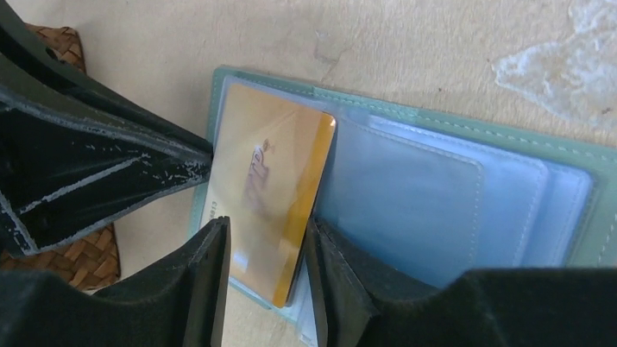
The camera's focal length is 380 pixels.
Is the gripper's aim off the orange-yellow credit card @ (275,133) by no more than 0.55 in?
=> no
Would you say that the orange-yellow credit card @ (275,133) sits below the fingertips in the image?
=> no
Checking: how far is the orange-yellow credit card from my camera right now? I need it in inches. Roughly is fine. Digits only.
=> 6
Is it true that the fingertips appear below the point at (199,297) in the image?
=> no
